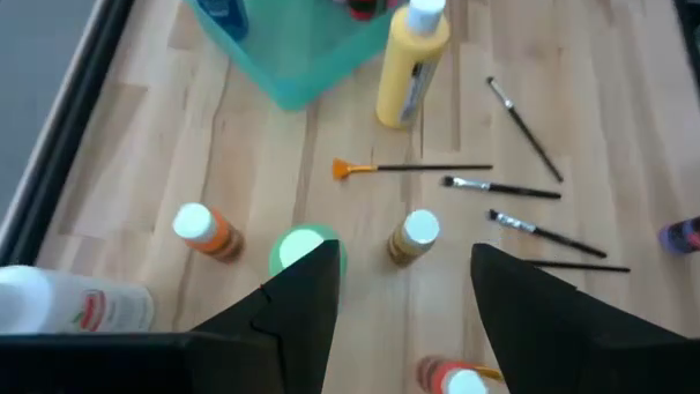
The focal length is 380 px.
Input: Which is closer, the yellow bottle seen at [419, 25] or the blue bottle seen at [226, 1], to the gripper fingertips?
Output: yellow bottle
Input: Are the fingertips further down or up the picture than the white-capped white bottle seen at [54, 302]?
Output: up
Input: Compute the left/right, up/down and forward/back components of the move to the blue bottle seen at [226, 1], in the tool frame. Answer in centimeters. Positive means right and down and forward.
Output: -16.7, -11.1, 34.4
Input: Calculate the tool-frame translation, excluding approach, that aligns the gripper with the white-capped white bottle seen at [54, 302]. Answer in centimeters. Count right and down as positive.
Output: -19.9, 8.1
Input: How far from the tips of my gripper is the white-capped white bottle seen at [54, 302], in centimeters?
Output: 23.2
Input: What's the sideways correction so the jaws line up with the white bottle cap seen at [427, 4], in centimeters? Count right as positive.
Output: 3.0
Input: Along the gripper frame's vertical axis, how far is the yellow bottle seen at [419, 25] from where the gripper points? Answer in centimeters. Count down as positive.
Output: -7.8
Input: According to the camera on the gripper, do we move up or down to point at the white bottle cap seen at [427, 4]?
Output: up
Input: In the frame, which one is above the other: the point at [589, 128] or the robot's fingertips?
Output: the point at [589, 128]
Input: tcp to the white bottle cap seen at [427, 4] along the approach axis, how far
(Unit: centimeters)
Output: 21.4
